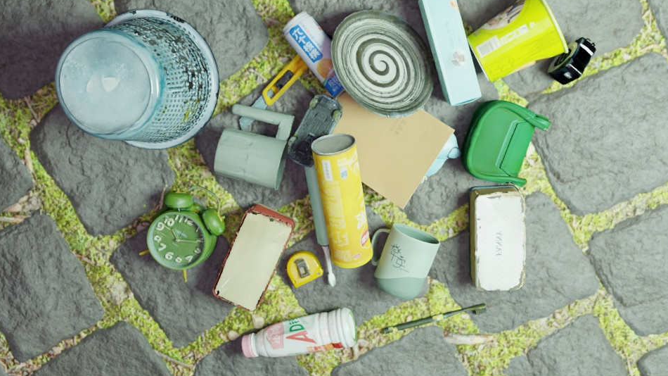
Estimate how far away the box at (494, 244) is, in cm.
106.9
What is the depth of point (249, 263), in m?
1.048
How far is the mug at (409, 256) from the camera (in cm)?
107.9
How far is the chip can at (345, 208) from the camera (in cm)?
103.0
